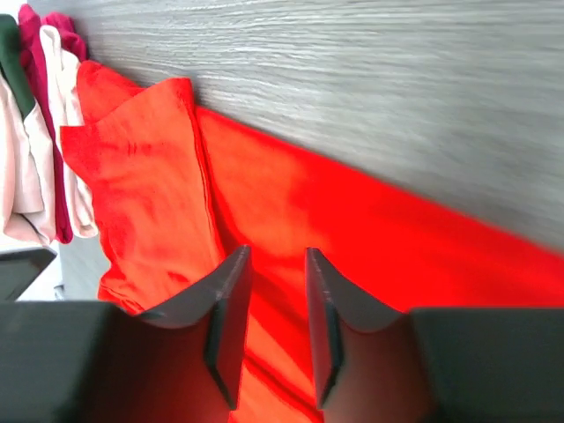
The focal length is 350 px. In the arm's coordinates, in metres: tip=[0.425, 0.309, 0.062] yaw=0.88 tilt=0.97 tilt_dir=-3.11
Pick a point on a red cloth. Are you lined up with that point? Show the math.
Red cloth: pixel (189, 184)
Going straight down, the gripper lands at: (329, 235)
Gap right in the picture ≈ -0.111 m
Gap up in the picture ≈ 0.017 m
Picture right, in the arm's axes = (cos(yaw), sin(yaw)) = (cos(0.88), sin(0.88)) = (0.637, 0.771)
Picture up, in the arm's axes = (-sin(yaw), cos(yaw)) = (-0.771, 0.637)
Move = gap right * picture right + gap up * picture up = -0.111 * (0.637, 0.771) + 0.017 * (-0.771, 0.637) = (-0.084, -0.075) m
Target = tip + move = (0.425, 0.309) + (-0.084, -0.075) = (0.341, 0.234) m
Length of the move = sqrt((-0.084)^2 + (-0.075)^2) = 0.113 m
Lined up (within 0.02 m)? 0.113 >= 0.02, so no
